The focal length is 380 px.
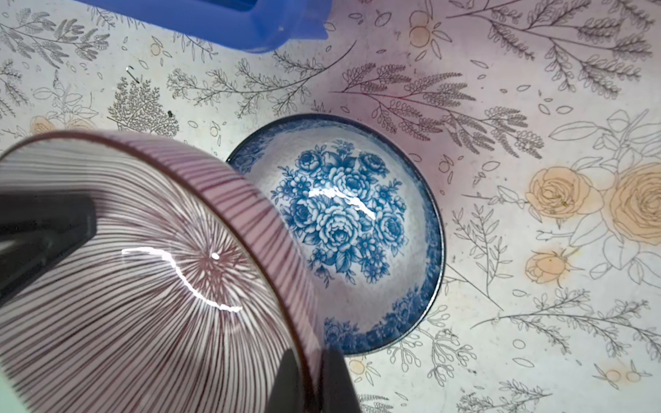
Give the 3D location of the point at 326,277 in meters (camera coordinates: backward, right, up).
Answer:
(-0.233, -0.003, -0.039)

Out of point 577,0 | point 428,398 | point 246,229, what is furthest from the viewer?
point 428,398

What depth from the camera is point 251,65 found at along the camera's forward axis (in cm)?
22.4

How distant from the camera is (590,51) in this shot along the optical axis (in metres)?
0.178

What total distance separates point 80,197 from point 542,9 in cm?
21.0

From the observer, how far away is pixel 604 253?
207mm

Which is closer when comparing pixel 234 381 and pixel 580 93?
pixel 234 381

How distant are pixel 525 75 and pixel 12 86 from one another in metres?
0.366

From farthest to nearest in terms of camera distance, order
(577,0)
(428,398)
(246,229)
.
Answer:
(428,398) > (577,0) > (246,229)

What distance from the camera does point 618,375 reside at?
0.226 m

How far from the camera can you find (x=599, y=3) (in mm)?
171

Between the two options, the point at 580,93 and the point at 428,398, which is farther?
the point at 428,398

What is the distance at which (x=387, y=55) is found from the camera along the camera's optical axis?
0.662 ft

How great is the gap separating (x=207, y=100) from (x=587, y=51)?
21.3 cm

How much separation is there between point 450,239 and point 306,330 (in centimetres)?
15.9

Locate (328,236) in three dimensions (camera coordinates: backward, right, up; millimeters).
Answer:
(-234, -2, -16)

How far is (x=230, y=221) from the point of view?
79 mm

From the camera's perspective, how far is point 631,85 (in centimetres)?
17.9

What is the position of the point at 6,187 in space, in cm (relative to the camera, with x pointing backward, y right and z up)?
(-10.3, -9.3, 0.5)

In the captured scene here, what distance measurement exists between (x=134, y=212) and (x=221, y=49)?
0.136 meters

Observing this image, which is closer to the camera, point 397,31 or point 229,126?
point 397,31

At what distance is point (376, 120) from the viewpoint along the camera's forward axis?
0.214m

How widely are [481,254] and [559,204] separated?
1.86 inches
